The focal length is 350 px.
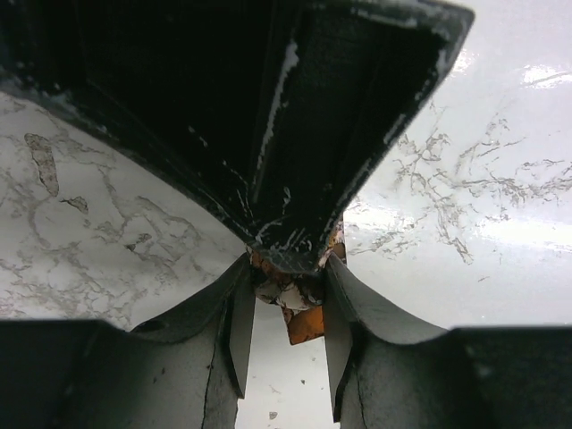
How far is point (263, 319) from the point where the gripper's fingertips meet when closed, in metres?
0.048

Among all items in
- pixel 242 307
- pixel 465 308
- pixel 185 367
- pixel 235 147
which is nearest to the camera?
pixel 185 367

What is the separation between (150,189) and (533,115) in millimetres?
184

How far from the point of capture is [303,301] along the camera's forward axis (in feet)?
0.456

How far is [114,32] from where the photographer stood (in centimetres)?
5.6

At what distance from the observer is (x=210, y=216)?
0.532 ft

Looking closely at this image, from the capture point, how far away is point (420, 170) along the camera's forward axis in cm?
16.9

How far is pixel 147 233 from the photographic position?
16.1 cm

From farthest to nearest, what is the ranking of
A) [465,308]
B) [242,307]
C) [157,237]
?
[465,308]
[157,237]
[242,307]

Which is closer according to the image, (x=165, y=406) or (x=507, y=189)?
(x=165, y=406)

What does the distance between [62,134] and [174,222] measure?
58 millimetres

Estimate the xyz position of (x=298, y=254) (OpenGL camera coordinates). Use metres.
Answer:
(0.002, -0.011, -0.102)

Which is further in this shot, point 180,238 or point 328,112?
point 180,238

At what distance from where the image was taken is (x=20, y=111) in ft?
0.462

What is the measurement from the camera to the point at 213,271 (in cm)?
17.0

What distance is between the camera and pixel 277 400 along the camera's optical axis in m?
0.195

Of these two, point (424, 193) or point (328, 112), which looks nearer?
point (328, 112)

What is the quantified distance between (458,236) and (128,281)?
0.166 meters

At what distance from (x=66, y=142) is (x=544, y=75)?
0.715 feet

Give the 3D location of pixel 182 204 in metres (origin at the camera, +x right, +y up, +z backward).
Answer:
(-0.049, 0.005, -0.159)

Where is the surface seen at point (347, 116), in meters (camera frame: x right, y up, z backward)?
(0.011, 0.019, -0.066)

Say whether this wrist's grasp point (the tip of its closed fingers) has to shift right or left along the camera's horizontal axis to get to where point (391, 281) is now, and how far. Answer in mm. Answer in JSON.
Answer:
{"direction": "right", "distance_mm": 54}

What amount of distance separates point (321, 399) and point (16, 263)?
16.9 cm

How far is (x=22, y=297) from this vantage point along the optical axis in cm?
16.1

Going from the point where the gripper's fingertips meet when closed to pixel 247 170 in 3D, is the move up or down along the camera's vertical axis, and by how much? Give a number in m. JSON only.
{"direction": "up", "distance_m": 0.029}

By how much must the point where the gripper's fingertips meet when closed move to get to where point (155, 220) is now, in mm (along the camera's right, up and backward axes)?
(-60, 17, -10)
